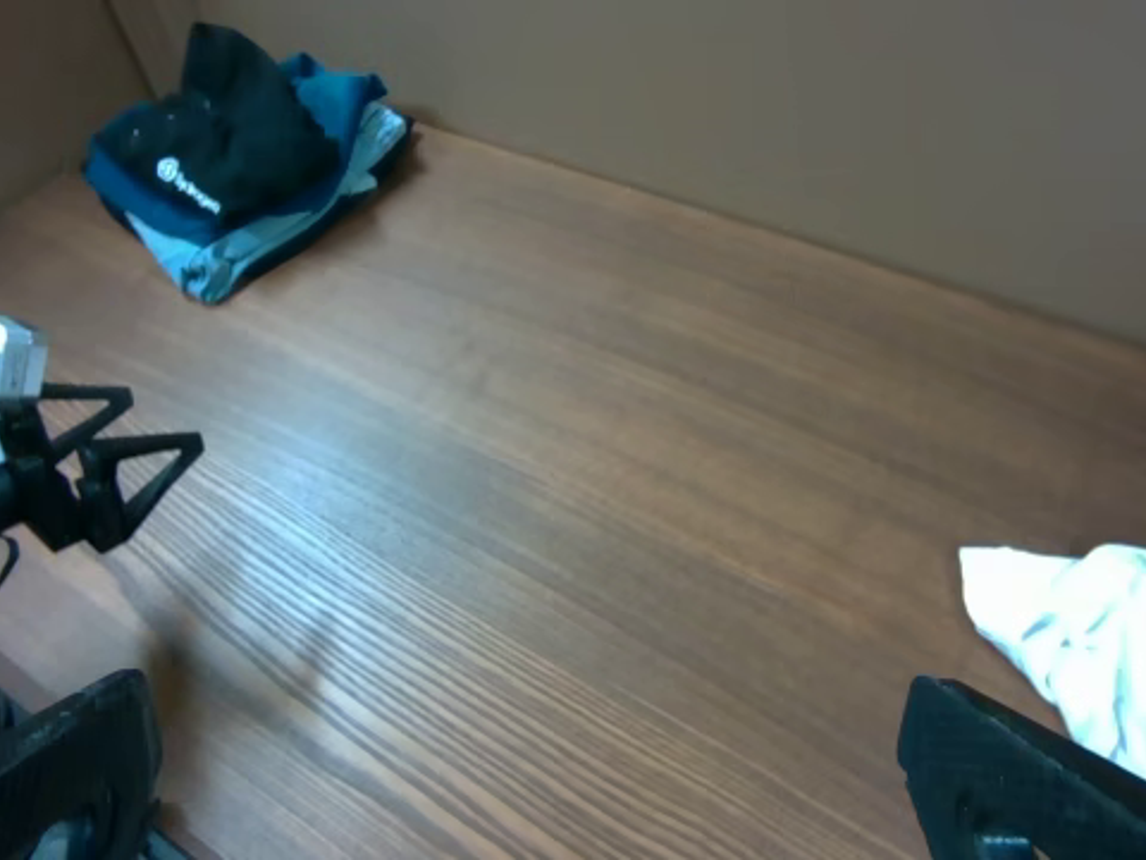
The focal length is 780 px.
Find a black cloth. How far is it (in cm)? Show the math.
Pixel: (244, 139)
Opposite edges: (172, 204), (282, 74)
Size in the image = sqrt((282 - 172)**2 + (204 - 74)**2) = 170 px
True size ~ 17.4 cm
Depth = focal length * true size / size in the image = 780 * 17.4 / 170 = 79.8 cm
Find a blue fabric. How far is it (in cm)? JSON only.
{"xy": [340, 94], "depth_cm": 83.3}
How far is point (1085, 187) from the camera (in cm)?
61.5
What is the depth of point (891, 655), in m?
0.539
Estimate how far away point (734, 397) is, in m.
0.683
